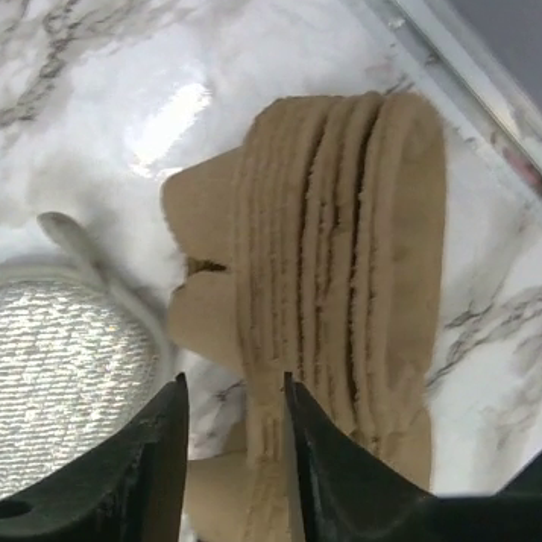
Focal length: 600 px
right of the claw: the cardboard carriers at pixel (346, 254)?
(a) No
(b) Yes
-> (b) Yes
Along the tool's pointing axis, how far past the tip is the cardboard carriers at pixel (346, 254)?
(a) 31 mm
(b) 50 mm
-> (a) 31 mm
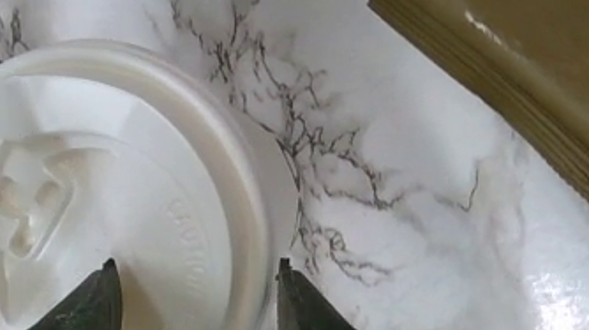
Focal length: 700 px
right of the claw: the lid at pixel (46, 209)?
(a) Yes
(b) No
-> (b) No
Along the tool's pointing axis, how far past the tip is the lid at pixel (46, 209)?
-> 16 mm
